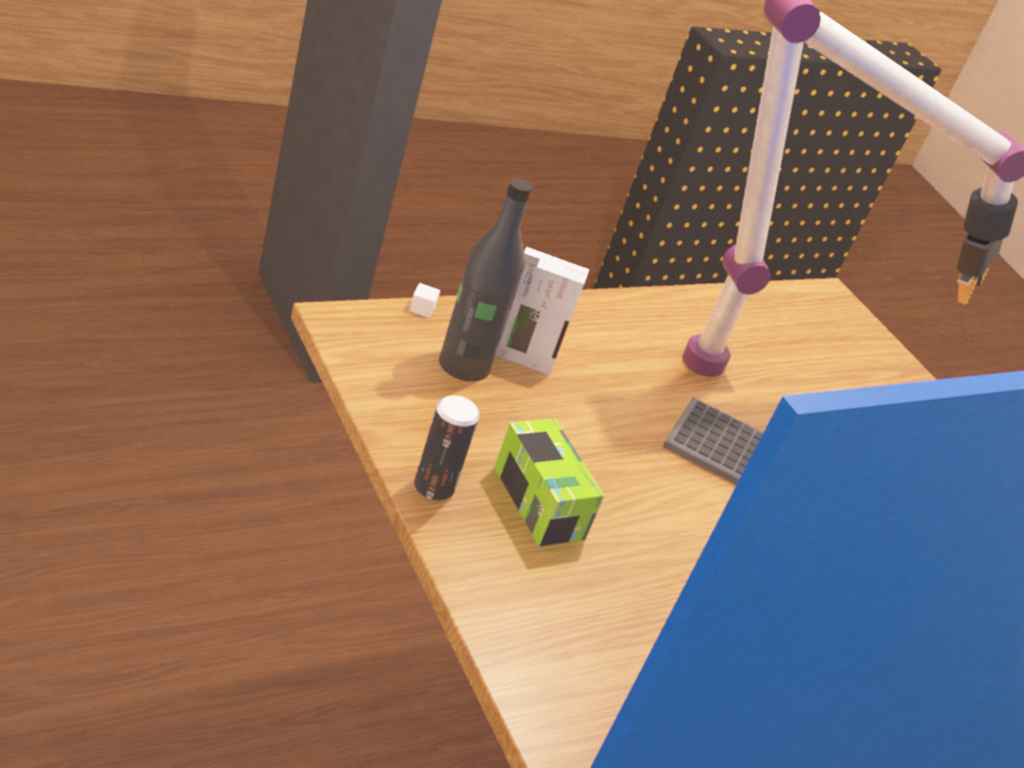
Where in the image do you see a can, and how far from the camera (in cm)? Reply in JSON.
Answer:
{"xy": [446, 448], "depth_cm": 152.3}

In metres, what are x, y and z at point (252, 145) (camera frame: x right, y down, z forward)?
(-0.799, -0.734, 3.923)

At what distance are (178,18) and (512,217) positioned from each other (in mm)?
2603

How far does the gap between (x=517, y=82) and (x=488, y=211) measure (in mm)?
636

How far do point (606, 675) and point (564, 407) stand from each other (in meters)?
0.470

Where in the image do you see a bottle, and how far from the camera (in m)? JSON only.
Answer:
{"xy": [487, 292], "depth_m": 1.694}

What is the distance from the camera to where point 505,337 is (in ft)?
6.004

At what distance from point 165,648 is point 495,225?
1.202 metres

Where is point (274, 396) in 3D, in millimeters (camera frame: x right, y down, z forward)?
(-568, 30, 3048)

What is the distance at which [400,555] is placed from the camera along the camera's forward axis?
9.046 ft

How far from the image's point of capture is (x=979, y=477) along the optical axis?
3.541 ft

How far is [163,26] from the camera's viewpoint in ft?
12.714

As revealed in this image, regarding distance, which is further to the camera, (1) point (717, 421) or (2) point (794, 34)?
(1) point (717, 421)

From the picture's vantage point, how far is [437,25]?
4.151m

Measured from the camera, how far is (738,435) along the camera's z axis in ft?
6.026

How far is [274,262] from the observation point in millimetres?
3289

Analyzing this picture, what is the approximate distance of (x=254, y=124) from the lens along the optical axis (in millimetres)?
4026

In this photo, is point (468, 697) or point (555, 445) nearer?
point (555, 445)

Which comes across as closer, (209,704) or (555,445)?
(555,445)
